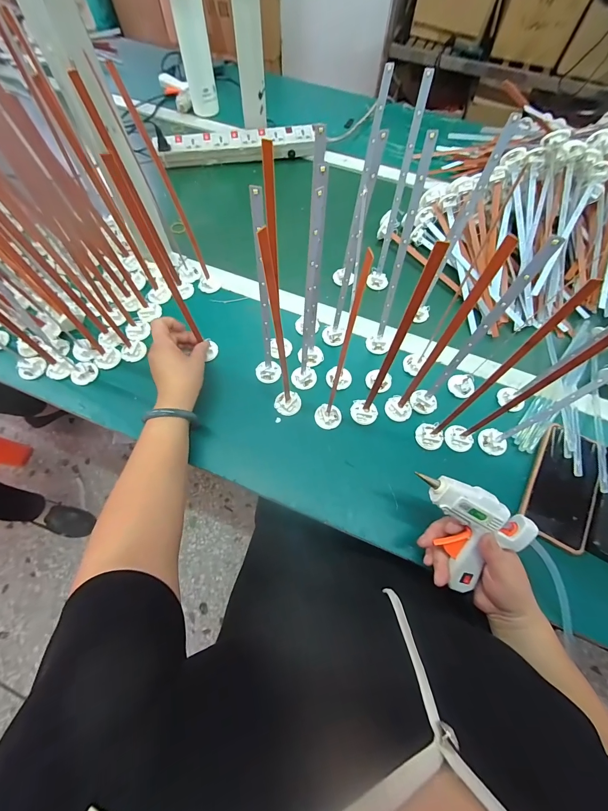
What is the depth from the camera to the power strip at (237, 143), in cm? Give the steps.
Opposite edges: (159, 152), (314, 141)
True size across the view: about 35.3 cm
Size in pixels = sqrt((314 - 159)^2 + (152 - 141)^2) = 155 px
Focal length: about 320 px
Depth = focal length * true size / size in pixels = 320 * 35.3 / 155 = 72.9 cm
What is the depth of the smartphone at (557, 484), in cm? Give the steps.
Opposite edges: (583, 437), (550, 542)
True size across the view: about 14.8 cm
Size in pixels = sqrt((583 - 550)^2 + (542 - 437)^2) = 110 px
Depth = focal length * true size / size in pixels = 320 * 14.8 / 110 = 43.1 cm
